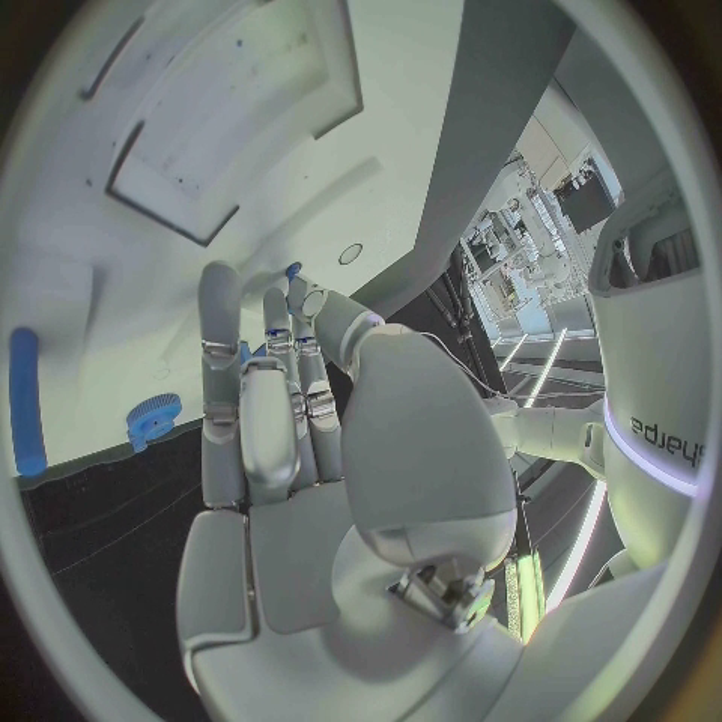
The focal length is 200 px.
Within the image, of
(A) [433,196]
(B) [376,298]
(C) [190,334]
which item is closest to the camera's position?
(C) [190,334]

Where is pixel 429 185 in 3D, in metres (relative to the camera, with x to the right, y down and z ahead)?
(0.063, -0.116, 0.138)

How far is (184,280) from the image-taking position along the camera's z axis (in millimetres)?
77

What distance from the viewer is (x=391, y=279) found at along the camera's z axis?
318 mm

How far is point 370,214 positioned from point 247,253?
3.43 inches

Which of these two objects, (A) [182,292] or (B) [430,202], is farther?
(B) [430,202]

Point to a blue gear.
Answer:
(149, 417)

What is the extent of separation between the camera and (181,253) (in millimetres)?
65

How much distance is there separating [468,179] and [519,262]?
3766 millimetres

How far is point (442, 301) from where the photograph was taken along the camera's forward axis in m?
0.683

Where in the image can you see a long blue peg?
(23, 397)

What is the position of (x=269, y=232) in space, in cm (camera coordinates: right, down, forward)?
(-4.3, -5.2, 9.1)

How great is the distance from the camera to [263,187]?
0.223 feet

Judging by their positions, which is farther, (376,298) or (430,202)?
(376,298)

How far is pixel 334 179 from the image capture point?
0.087m

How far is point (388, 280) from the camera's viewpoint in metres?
0.312

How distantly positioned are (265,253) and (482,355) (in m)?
1.478

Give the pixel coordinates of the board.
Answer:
(91, 301)

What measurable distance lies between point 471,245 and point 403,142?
416.5 centimetres

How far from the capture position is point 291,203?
8.4 cm
